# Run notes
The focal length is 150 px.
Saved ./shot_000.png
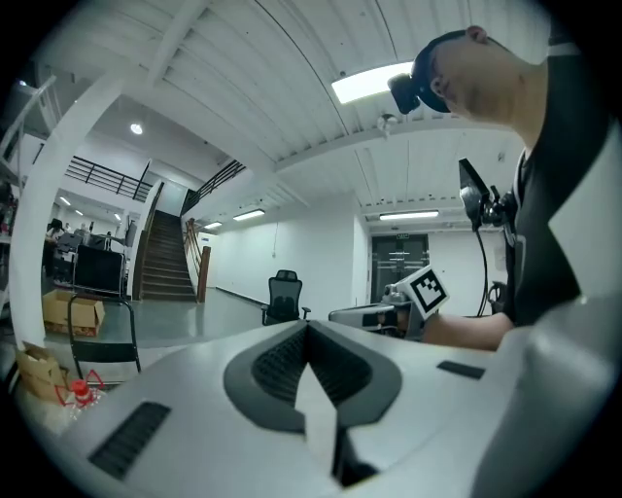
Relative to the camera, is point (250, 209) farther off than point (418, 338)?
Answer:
Yes
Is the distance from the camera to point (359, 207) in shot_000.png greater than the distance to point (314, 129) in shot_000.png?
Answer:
Yes
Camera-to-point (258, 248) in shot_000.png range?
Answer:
3.9 meters
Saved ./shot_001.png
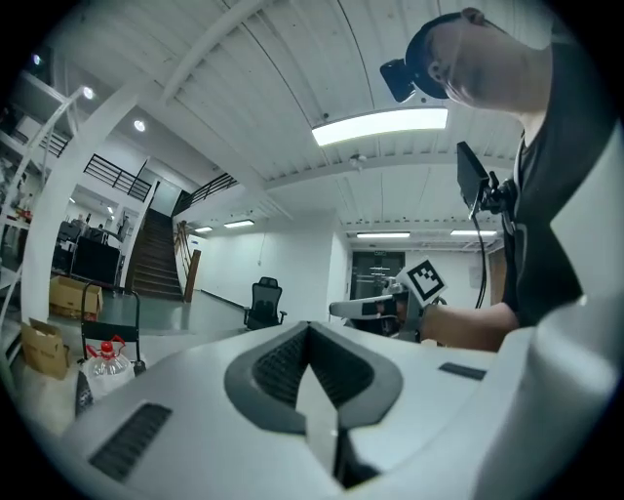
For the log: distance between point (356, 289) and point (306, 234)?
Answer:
3.0 meters
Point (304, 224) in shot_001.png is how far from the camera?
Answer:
3.5 meters
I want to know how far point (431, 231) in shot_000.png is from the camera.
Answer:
3.6 meters
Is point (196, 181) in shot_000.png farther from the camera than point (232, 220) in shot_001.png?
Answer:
Yes
